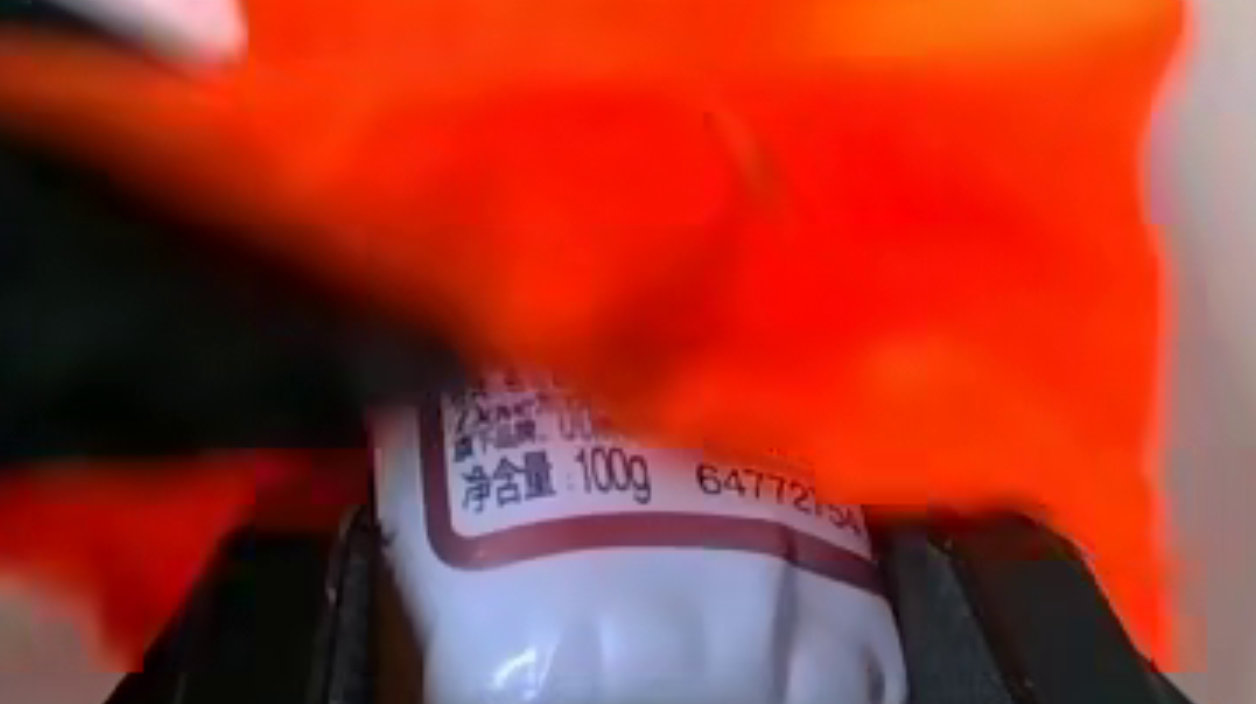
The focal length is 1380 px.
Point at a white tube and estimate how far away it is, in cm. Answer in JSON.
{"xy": [638, 677], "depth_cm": 6.9}
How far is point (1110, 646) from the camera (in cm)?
6.9
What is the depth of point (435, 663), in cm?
7.3
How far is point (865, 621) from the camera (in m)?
0.076
